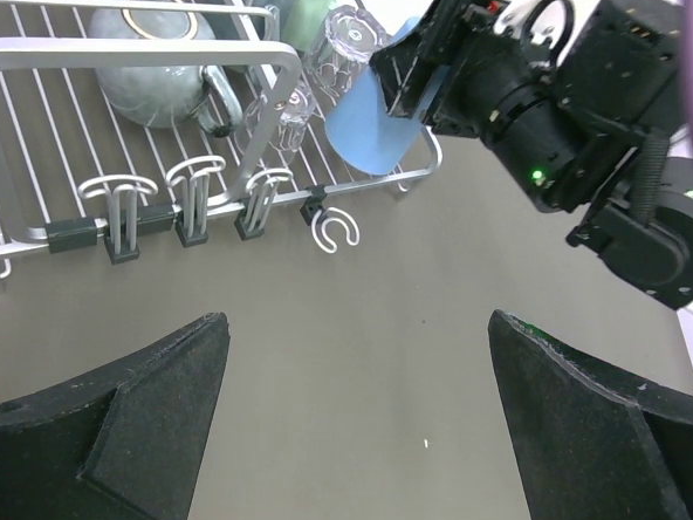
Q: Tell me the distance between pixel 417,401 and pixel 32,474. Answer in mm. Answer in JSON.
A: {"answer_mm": 453}
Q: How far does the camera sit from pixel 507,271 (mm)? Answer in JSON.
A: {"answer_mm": 624}
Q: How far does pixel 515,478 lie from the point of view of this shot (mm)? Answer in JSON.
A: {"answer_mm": 501}
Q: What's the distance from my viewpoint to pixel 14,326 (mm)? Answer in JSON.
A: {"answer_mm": 346}
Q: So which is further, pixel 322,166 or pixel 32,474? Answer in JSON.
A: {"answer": "pixel 322,166"}
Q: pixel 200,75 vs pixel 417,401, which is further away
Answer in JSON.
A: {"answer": "pixel 417,401"}
